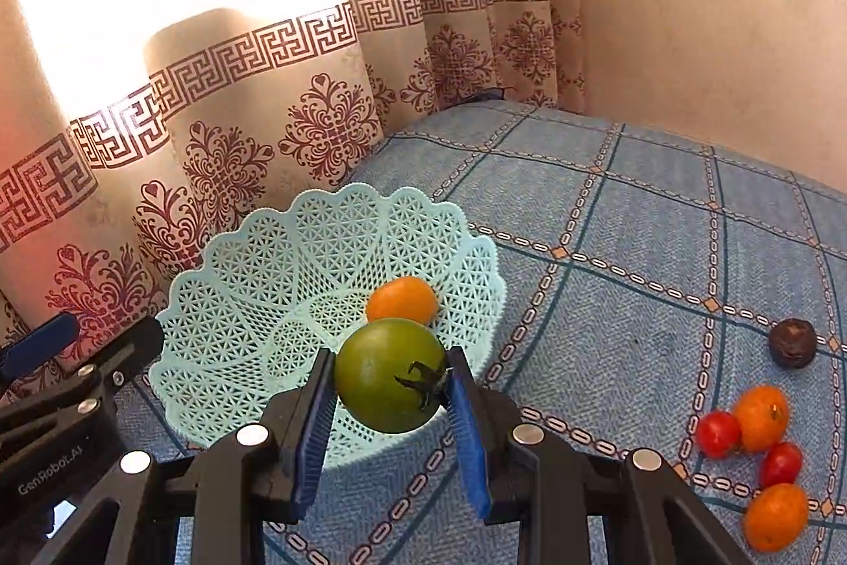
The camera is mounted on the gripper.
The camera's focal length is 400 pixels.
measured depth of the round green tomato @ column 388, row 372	0.104 m
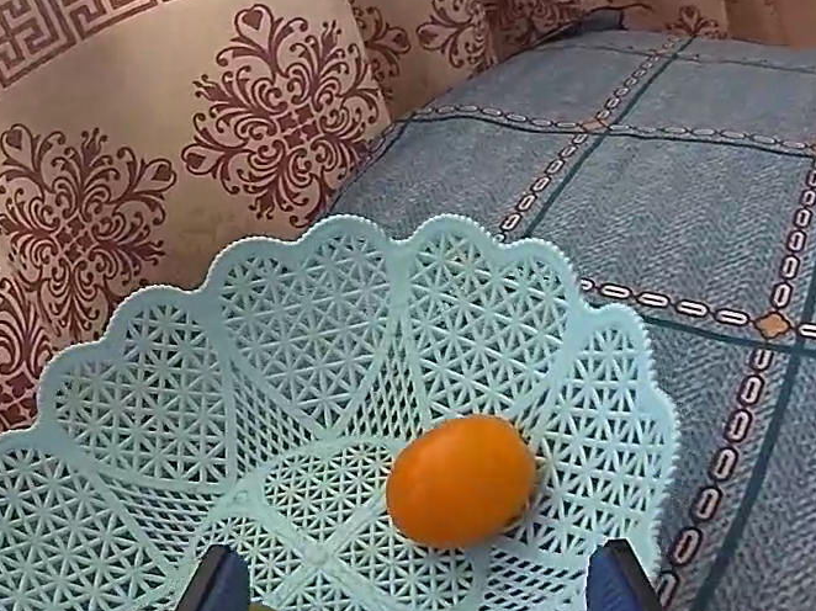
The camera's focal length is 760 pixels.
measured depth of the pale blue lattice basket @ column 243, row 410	0.276 m
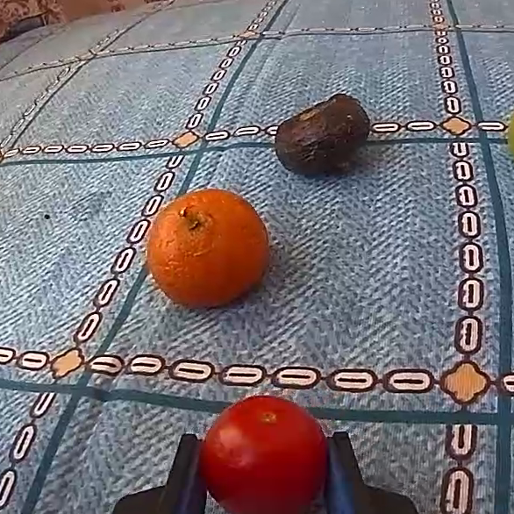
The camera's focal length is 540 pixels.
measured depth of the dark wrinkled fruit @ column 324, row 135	0.191 m
